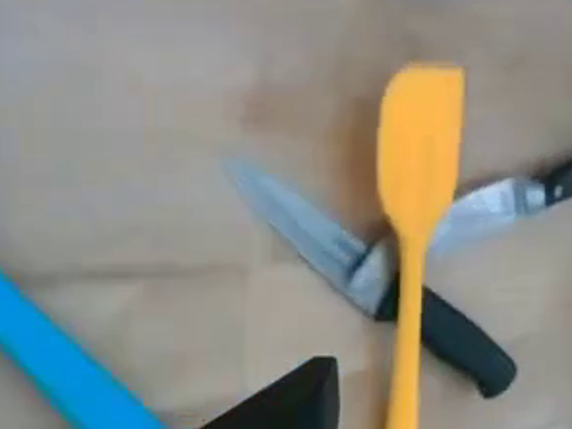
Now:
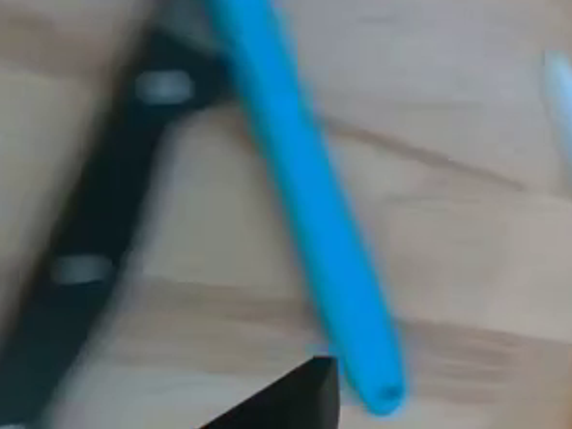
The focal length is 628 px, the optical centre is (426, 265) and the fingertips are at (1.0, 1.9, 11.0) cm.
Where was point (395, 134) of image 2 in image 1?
[99, 265]
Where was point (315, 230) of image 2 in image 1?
[46, 371]
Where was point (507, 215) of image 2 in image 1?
[236, 295]
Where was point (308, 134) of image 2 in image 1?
[8, 295]
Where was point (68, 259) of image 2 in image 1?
out of view
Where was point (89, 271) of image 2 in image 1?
out of view
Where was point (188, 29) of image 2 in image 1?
out of view
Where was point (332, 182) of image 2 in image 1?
[49, 323]
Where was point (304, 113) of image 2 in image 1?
out of view
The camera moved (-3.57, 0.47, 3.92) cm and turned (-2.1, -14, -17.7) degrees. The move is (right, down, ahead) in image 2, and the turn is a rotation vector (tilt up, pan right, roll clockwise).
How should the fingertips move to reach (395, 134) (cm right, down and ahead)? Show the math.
Same point in image 1: (99, 265)
Lens distortion: small
With the camera's turn undone = (99, 265) rotated by (2.1, 14, 17.7) degrees = (289, 174)
Parallax in x = 289 - 395 = -106 px
Pixels from centre = 289 - 426 = -137 px
Depth = (focal length * move right - pixels from centre * move ahead) / parallax = (628 * (-3.57) - (-137) * 3.92) / (-106) = (-2241.96 - (-537.04)) / (-106) = -1704.92 / (-106) = 16.1 cm
Right of the camera = (x - centre x) * depth / focal length = (395 - 426) * 16.1 / 628 = -0.8 cm
Down from the camera = (y - centre y) * depth / focal length = (134 - 265) * 16.1 / 628 = -3.4 cm
From the fingertips = (right, down, depth) - fingertips = (-0.8, -3.4, 16.1) - (1.0, 1.9, 11.0) = (-1.8, -5.3, 5.1) cm
Would closing now pinch that exact spot? no
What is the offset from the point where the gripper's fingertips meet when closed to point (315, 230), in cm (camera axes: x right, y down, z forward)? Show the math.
Same point in image 1: (46, 371)
Lens distortion: small
With the camera's turn undone = (46, 371) rotated by (2.1, 14, 17.7) degrees = (222, 252)
Parallax in x = 222 - 315 = -93 px
Pixels from centre = 222 - 426 = -204 px
Depth = (focal length * move right - pixels from centre * move ahead) / parallax = (628 * (-3.57) - (-204) * 3.92) / (-93) = (-2241.96 - (-799.68)) / (-93) = -1442.28 / (-93) = 15.5 cm
Right of the camera = (x - centre x) * depth / focal length = (315 - 426) * 15.5 / 628 = -2.7 cm
Down from the camera = (y - centre y) * depth / focal length = (230 - 265) * 15.5 / 628 = -0.9 cm
From the fingertips = (right, down, depth) - fingertips = (-2.7, -0.9, 15.5) - (1.0, 1.9, 11.0) = (-3.7, -2.8, 4.5) cm
Would closing now pinch that exact spot? no
